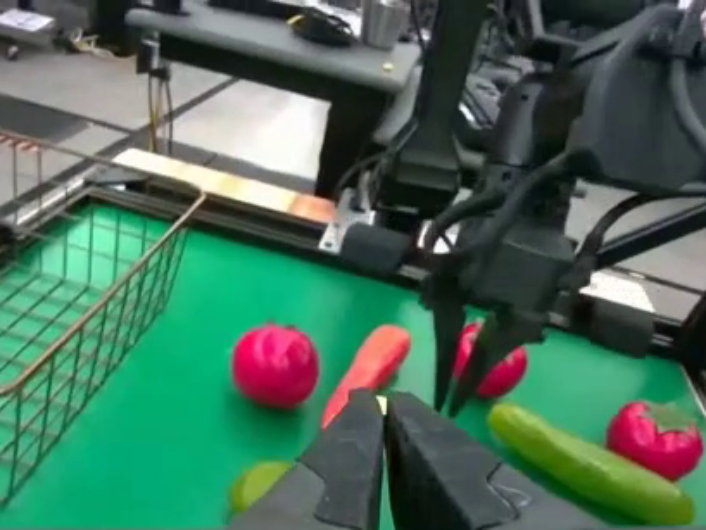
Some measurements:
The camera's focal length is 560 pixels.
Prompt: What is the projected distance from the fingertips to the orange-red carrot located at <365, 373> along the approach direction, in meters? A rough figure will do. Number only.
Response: 0.33

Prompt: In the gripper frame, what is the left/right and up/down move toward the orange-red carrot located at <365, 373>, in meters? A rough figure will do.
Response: 0.02 right and 0.15 down

